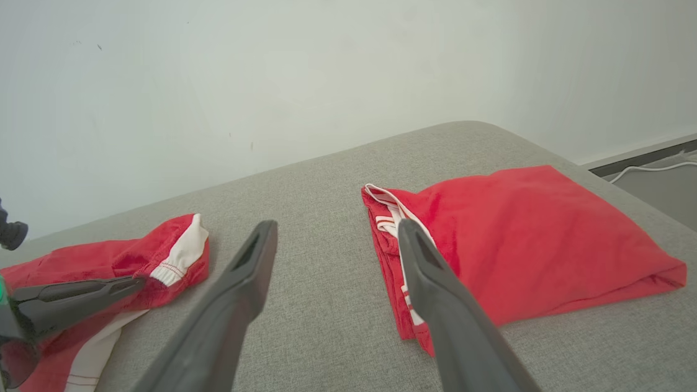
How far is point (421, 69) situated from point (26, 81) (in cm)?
71.9

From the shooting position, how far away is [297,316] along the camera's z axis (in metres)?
0.24

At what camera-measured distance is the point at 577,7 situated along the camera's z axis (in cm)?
60.6

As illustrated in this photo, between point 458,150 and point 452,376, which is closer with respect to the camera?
point 452,376

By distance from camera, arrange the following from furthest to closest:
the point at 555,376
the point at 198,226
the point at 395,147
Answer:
the point at 395,147 > the point at 198,226 > the point at 555,376

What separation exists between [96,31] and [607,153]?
3.879 feet

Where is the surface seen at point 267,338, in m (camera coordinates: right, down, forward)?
(-0.061, 0.108, 0.227)

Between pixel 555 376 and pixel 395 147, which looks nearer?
pixel 555 376

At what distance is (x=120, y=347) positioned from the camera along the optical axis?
241mm

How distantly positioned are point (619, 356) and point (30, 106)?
85.5 cm

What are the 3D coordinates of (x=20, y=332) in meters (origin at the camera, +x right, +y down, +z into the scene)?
(-0.206, 0.086, 0.176)

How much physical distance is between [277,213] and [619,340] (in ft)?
1.04

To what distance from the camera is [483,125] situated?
1.685 feet

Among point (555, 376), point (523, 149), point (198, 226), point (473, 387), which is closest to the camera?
point (473, 387)

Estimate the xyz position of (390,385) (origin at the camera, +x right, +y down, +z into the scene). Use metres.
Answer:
(0.027, 0.121, 0.191)

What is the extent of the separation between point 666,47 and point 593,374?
0.92 metres

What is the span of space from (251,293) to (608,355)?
22.6 cm

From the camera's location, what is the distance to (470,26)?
0.59 metres

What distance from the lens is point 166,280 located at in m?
0.25

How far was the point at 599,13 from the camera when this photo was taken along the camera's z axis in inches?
24.37

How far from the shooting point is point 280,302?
0.820ft

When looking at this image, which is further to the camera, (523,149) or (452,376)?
(523,149)

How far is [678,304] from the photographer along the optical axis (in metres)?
0.20
